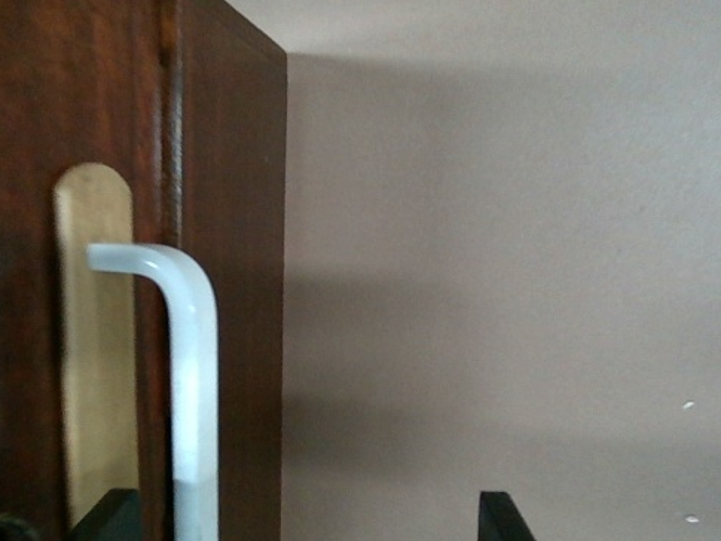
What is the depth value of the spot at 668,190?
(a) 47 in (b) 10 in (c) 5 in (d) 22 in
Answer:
(b)
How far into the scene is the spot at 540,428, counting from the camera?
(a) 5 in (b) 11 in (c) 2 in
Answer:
(b)
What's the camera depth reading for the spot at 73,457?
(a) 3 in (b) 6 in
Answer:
(b)
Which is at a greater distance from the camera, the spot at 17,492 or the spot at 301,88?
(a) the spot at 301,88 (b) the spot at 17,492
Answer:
(a)
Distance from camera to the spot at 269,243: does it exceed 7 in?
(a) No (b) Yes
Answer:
(b)
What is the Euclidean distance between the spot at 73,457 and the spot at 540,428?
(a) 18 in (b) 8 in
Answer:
(b)
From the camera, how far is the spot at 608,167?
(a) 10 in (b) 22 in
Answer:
(a)
